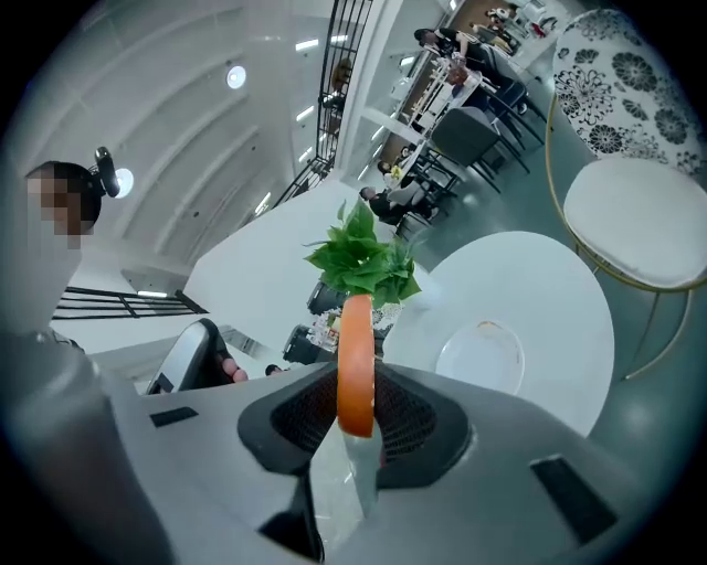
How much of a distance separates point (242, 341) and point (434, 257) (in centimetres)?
502.7

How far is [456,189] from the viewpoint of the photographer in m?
2.02

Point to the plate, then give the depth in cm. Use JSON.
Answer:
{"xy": [478, 358], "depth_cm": 22.2}

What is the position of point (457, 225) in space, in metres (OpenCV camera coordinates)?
(1.194, -0.622, 1.683)

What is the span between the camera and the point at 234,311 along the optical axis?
8.935 feet

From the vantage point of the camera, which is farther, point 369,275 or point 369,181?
point 369,181

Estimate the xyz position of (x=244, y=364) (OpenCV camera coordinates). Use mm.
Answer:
(-1521, 1188, 1928)

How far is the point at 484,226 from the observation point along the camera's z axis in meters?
1.28

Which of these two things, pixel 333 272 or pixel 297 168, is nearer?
pixel 333 272

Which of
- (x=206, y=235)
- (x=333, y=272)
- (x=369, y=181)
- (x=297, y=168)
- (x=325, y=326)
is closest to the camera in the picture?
(x=333, y=272)

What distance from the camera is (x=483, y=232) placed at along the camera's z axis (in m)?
1.27

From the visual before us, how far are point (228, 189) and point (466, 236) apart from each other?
7.09 meters

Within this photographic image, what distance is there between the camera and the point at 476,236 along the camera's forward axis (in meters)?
1.34

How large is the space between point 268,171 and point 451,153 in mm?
7838

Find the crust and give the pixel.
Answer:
(356, 364)

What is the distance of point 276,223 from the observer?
10.192 feet

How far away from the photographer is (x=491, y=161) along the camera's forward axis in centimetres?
125.1

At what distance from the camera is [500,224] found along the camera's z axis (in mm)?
1100

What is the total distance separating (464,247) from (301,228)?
3.28 meters
